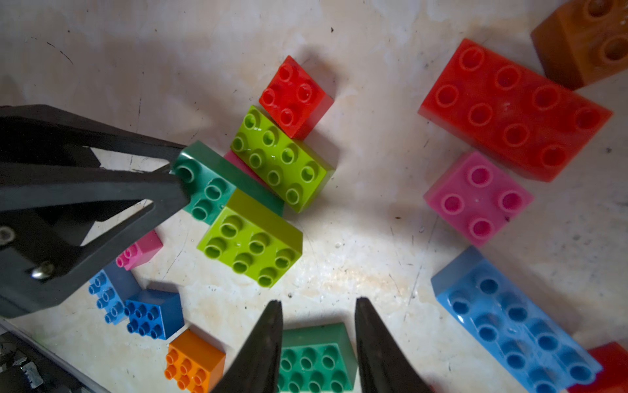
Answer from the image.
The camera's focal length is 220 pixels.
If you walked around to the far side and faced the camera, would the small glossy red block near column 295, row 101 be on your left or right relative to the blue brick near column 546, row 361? right
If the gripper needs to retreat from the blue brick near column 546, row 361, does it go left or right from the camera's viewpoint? left
